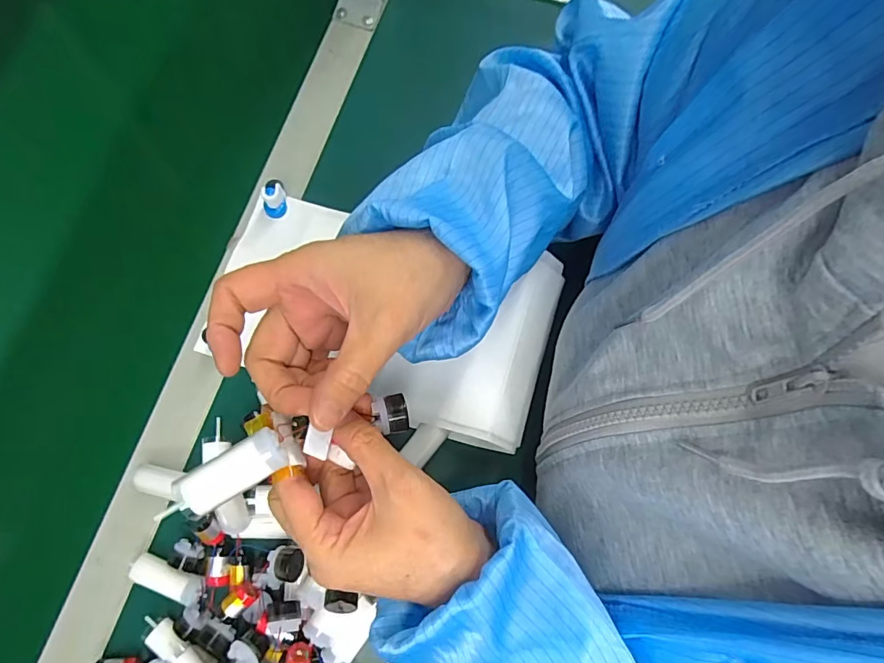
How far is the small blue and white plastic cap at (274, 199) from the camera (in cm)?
39.6
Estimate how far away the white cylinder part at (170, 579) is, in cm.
33.8
